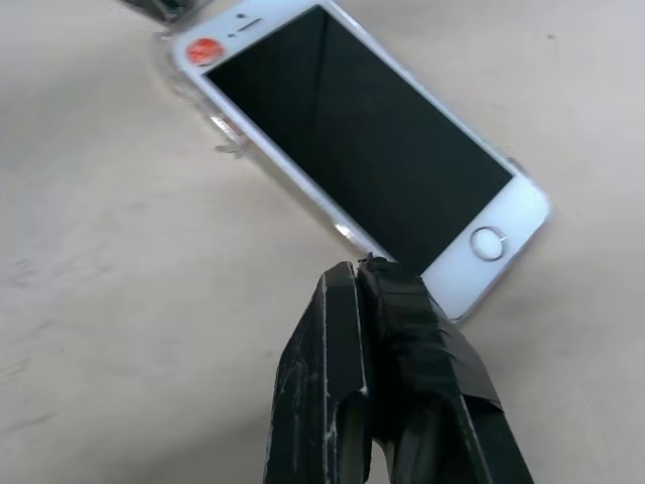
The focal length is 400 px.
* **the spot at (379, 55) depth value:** 14 cm
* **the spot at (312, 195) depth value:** 12 cm
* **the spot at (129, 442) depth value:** 10 cm
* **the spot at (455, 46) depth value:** 15 cm
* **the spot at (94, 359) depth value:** 11 cm
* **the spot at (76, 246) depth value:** 11 cm
